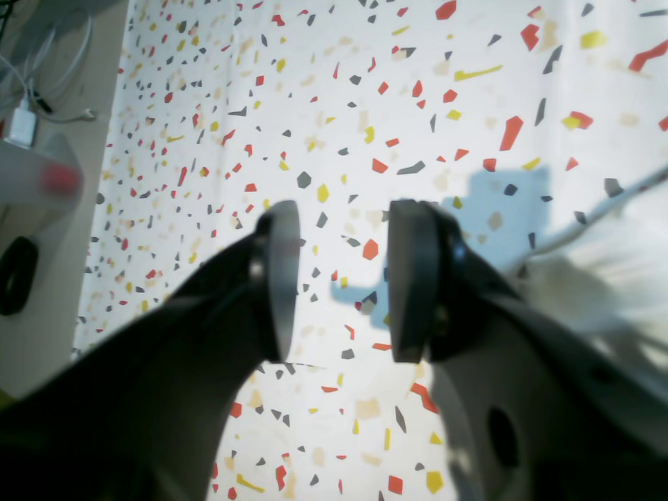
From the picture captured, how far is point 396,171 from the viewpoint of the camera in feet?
0.83

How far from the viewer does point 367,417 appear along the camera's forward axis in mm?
240

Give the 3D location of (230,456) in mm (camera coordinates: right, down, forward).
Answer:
(-81, 163, 301)

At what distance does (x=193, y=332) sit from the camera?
0.07 meters

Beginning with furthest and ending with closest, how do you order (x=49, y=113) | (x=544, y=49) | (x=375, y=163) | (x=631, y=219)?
1. (x=49, y=113)
2. (x=375, y=163)
3. (x=544, y=49)
4. (x=631, y=219)

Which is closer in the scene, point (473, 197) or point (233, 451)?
point (473, 197)

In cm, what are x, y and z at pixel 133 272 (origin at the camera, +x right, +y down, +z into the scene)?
(-21.5, 2.4, 41.7)

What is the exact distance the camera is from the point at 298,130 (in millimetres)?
311

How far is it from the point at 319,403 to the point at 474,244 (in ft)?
0.49

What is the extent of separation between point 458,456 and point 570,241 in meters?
0.13

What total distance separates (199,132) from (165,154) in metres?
0.06

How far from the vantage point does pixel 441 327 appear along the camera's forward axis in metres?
0.09

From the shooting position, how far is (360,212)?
26.5cm

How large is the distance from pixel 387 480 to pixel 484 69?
0.26m

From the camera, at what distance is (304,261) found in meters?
0.29

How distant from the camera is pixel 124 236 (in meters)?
0.44

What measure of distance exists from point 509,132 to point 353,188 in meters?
0.11

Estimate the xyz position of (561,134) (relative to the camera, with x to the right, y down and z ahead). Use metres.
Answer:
(0.123, -0.063, 0.199)

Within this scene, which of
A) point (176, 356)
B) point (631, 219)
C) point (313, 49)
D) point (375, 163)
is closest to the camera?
point (176, 356)

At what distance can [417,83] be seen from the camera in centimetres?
25.4

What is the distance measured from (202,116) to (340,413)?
311 millimetres

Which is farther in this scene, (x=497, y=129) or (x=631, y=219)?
(x=497, y=129)

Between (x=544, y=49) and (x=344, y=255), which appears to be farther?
(x=344, y=255)
